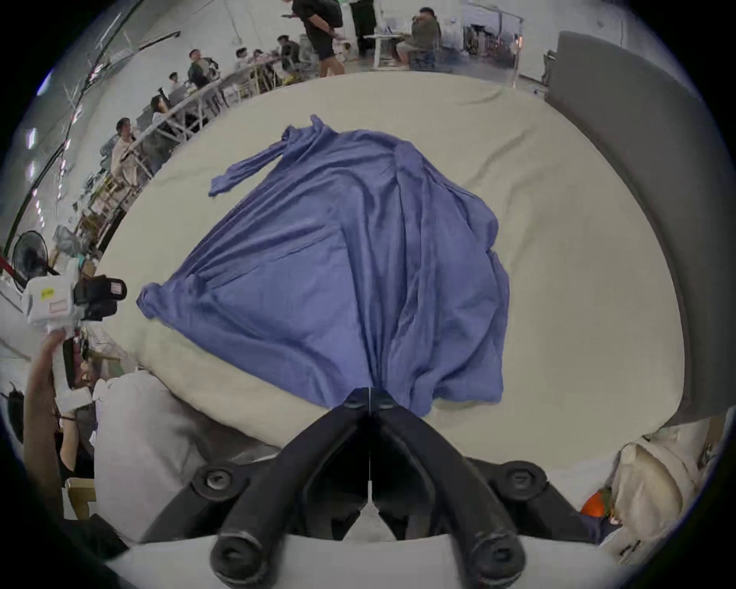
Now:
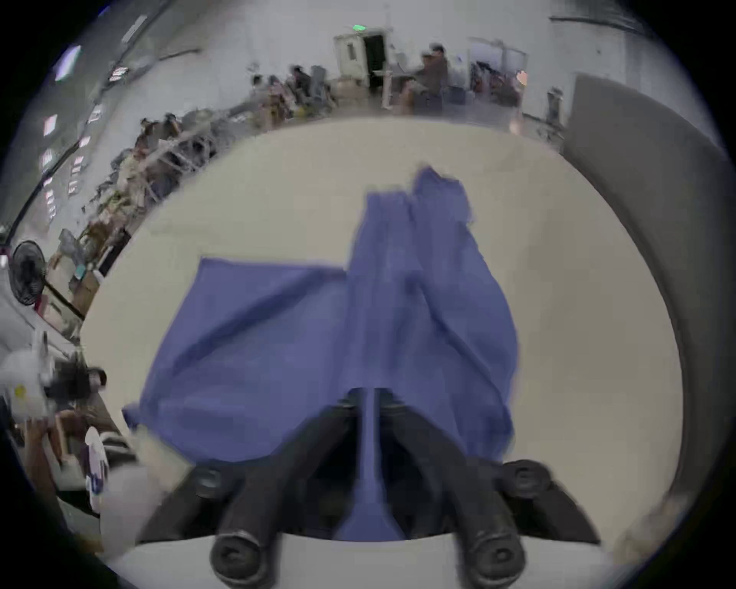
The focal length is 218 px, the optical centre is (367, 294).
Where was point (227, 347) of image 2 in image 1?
[229, 228]
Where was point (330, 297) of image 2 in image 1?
[319, 176]
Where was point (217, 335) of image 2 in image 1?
[221, 223]
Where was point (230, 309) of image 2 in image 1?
[233, 203]
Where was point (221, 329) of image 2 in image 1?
[225, 218]
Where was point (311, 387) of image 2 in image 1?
[301, 232]
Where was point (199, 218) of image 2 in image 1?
[200, 161]
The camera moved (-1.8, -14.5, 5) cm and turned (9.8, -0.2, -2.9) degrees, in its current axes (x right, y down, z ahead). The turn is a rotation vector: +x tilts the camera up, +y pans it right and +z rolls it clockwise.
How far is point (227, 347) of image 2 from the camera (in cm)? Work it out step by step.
Same point in image 1: (229, 228)
Lens distortion: too large to triangulate
Depth by eye: about 27.0 cm
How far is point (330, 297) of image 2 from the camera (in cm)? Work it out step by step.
Same point in image 1: (319, 176)
Lens distortion: too large to triangulate
Depth by eye: about 30.0 cm
